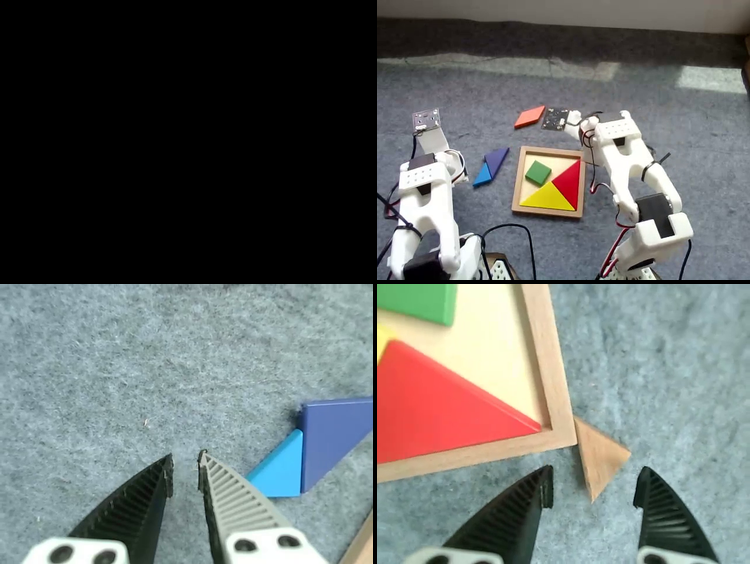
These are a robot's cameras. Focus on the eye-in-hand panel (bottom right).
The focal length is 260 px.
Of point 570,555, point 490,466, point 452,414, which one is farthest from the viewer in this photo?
point 570,555

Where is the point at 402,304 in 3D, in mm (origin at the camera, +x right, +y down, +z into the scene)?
(-61, -43, 95)

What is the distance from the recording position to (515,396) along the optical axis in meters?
0.117

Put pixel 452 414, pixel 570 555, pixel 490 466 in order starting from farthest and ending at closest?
pixel 570 555, pixel 490 466, pixel 452 414

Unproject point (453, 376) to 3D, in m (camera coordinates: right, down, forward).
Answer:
(-0.048, -0.019, 0.109)

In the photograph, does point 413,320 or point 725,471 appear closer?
point 413,320

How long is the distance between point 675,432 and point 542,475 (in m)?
0.072

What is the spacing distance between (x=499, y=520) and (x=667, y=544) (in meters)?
0.054

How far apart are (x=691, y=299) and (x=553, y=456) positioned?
0.096 meters

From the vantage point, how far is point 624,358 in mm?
121

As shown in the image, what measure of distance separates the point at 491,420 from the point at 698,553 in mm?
90

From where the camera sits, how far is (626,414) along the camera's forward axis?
5.12 inches

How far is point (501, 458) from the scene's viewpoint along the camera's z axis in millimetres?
122

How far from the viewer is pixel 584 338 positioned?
11.6cm

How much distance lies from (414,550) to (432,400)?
0.093m

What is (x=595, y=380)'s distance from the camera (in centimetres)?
12.3

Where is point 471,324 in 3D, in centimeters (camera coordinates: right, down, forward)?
(-4.0, -4.0, 10.6)

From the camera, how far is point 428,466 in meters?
0.119

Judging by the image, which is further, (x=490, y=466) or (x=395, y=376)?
(x=490, y=466)

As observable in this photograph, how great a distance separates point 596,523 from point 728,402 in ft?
0.312

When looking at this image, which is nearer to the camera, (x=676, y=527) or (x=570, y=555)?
(x=676, y=527)

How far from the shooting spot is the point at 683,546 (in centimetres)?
7.9

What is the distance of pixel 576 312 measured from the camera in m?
0.112
